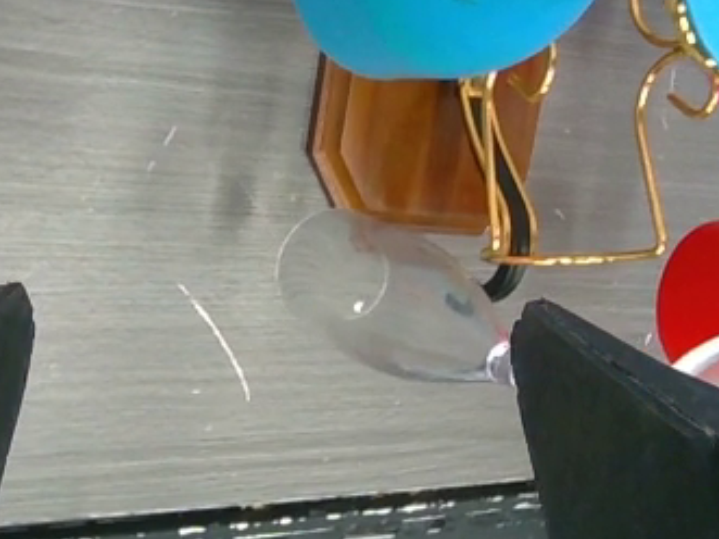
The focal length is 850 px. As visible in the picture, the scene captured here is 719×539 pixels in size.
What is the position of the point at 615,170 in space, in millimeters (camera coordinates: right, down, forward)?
(159, -62, 543)

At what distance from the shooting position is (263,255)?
44.3 centimetres

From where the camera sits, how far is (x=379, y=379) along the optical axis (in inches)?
19.63

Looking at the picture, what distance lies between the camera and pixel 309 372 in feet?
1.558

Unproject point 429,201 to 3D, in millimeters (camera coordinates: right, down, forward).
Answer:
(37, -37, 465)

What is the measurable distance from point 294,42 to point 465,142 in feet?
0.360

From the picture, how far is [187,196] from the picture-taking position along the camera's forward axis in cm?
41.6

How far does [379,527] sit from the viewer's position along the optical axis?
52.5 centimetres

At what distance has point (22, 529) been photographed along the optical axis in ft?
1.385

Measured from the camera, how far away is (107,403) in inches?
16.68

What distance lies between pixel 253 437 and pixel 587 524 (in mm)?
365

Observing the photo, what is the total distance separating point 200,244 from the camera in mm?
426

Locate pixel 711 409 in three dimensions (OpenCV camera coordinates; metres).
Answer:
(0.039, 0.015, 0.099)

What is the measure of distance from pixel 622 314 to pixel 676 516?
19.74 inches

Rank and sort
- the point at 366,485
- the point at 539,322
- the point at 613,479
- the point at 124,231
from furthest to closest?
the point at 366,485 → the point at 124,231 → the point at 539,322 → the point at 613,479

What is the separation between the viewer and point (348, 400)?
49.2 cm

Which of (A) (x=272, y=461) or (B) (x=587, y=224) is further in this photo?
(B) (x=587, y=224)

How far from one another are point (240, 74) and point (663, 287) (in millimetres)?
230

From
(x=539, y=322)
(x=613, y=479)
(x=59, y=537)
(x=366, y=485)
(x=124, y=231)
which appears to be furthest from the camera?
(x=366, y=485)

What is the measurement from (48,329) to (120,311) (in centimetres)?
3.5

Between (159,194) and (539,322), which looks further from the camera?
(159,194)

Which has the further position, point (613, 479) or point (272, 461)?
point (272, 461)

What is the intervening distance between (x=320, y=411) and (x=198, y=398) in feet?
0.243
